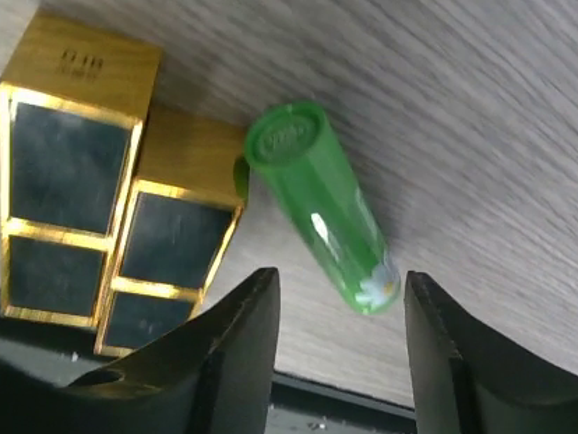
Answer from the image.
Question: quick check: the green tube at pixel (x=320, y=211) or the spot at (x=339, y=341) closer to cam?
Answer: The green tube at pixel (x=320, y=211)

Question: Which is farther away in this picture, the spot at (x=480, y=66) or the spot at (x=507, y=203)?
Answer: The spot at (x=507, y=203)

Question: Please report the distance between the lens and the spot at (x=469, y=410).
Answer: 2.5 in

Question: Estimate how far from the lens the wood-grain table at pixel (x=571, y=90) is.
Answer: 4.6 in

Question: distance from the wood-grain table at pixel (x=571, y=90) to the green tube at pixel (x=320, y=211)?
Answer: 2.5 in

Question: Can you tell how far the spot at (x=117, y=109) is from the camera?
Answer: 3.8 in

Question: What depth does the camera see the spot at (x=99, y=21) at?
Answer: 4.2 in

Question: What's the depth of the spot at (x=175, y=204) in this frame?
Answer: 4.4 in

